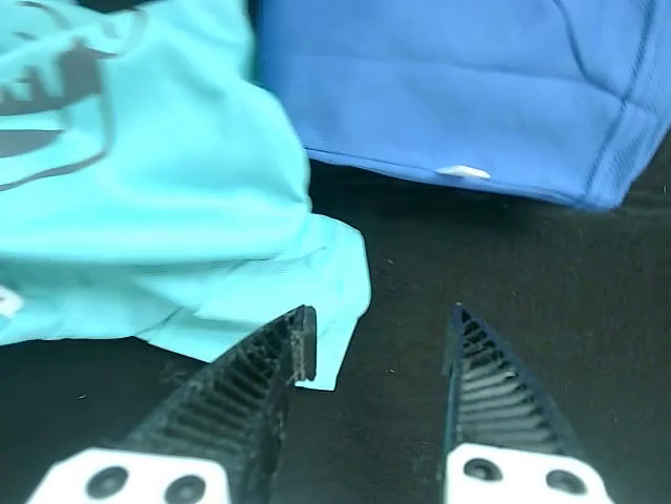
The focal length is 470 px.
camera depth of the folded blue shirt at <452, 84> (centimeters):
20.0
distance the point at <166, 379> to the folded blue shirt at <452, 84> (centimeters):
21.1
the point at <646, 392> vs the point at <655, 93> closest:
point at <655, 93>
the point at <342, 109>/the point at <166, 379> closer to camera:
point at <342, 109>
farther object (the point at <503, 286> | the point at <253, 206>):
point at <503, 286>
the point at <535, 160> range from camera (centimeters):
21.3
